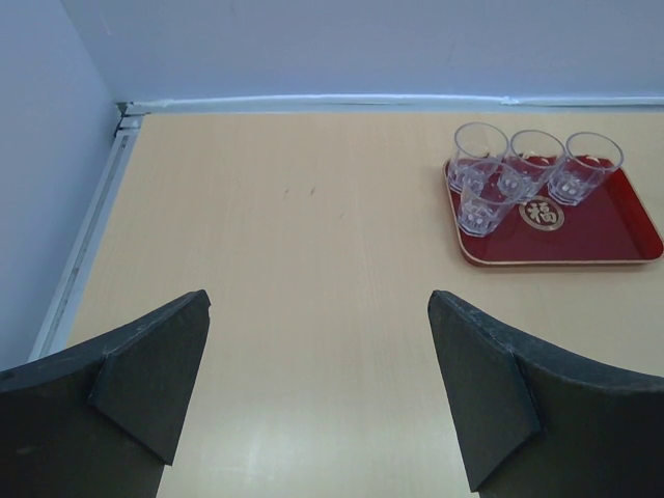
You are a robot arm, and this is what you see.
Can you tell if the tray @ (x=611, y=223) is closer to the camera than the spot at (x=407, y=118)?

Yes.

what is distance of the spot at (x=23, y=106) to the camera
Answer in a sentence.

Its depth is about 44.0 cm.

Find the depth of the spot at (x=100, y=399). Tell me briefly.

Close to 8.2 cm.

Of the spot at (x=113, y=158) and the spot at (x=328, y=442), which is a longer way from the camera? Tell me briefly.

The spot at (x=113, y=158), by depth.

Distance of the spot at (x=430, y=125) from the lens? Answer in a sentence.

The spot at (x=430, y=125) sits about 59.3 cm away.

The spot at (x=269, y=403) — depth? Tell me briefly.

Approximately 37.8 cm.

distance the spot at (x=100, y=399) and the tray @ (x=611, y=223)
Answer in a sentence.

That's roughly 57.2 cm.

